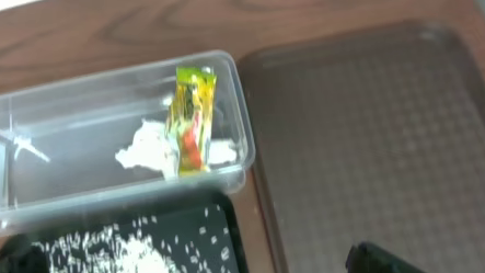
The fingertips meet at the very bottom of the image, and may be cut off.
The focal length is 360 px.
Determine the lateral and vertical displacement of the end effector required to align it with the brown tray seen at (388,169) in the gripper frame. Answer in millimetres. right: 230; down: 149
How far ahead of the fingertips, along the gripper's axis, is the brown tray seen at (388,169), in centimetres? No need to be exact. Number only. 29
